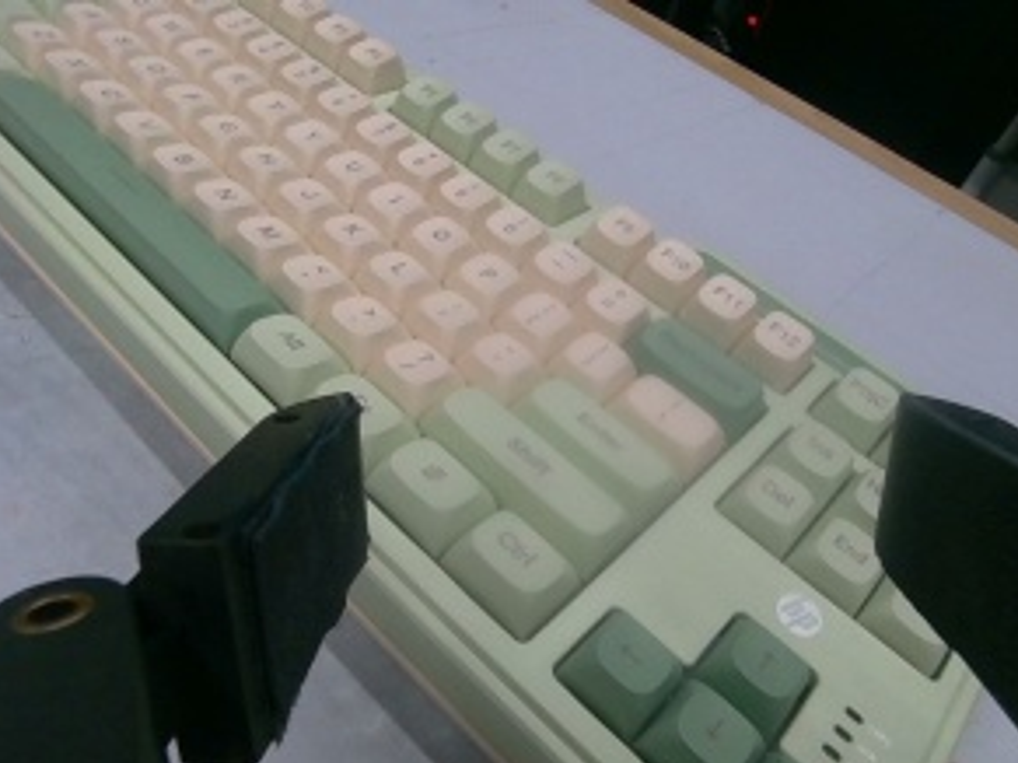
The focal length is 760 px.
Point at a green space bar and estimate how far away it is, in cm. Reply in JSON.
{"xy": [204, 281], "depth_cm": 17.6}
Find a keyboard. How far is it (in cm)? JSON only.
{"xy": [309, 232], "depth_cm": 20.2}
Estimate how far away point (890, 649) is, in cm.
16.0
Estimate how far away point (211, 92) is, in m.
0.237
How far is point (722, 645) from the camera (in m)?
0.148
